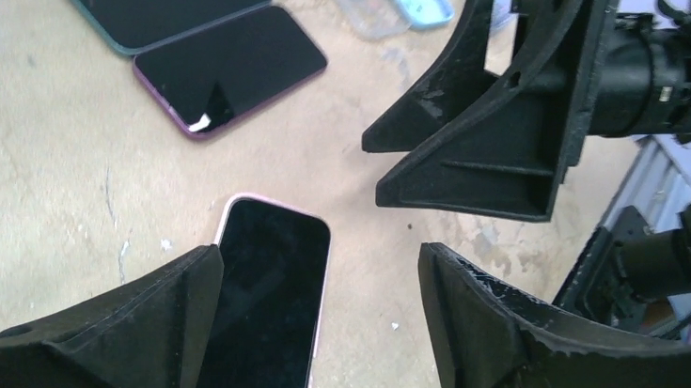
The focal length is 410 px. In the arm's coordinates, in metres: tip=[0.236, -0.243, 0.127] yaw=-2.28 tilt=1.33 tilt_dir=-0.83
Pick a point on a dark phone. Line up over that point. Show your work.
Dark phone: at (212, 74)
Where the gripper would land: (246, 301)
Gap right in the picture ≈ -0.042 m
Gap up in the picture ≈ 0.152 m
Picture right, in the arm's axes = (cos(yaw), sin(yaw)) = (cos(-2.28), sin(-2.28)) = (-0.651, -0.759)
Picture up, in the arm's axes = (-sin(yaw), cos(yaw)) = (0.759, -0.651)
Move = gap right × picture right + gap up × picture up = -0.042 × (-0.651, -0.759) + 0.152 × (0.759, -0.651) = (0.143, -0.067) m
Goal = tip + move = (0.236, -0.243) + (0.143, -0.067) = (0.379, -0.310) m
Length of the move = √(0.143² + (-0.067)²) = 0.158 m
Lined up before the move (within 0.02 m)? 0.158 ≥ 0.02, so no
